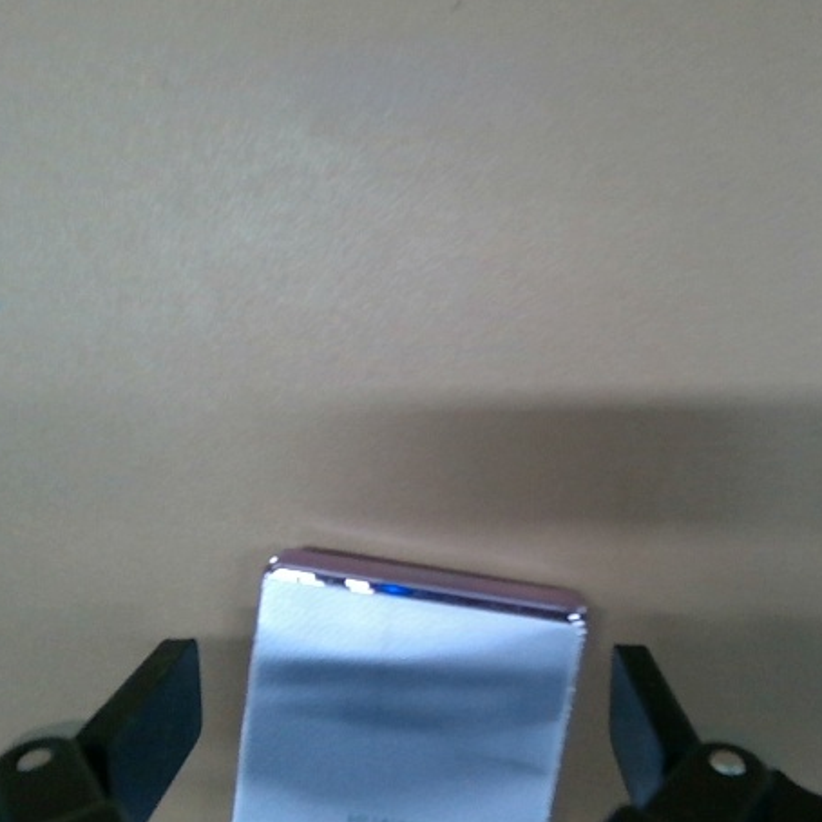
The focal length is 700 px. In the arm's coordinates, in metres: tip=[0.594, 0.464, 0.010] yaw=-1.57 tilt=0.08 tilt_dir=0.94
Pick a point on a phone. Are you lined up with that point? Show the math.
Phone: pixel (410, 712)
Going straight down, the gripper lands at: (412, 661)
Gap right in the image ≈ -0.001 m
Gap up in the image ≈ -0.010 m
Image right, in the arm's axes = (cos(yaw), sin(yaw)) = (cos(-1.57), sin(-1.57)) = (0.001, -1.000)
Image up, in the arm's axes = (-sin(yaw), cos(yaw)) = (1.000, 0.001)
Move = gap right × image right + gap up × image up = -0.001 × (0.001, -1.000) + (-0.010) × (1.000, 0.001) = (-0.010, 0.001) m
Goal = tip + move = (0.594, 0.464) + (-0.010, 0.001) = (0.584, 0.465) m
Length of the move = √((-0.010)² + 0.001²) = 0.010 m
Lined up (within 0.02 m)? 0.010 < 0.02, so yes
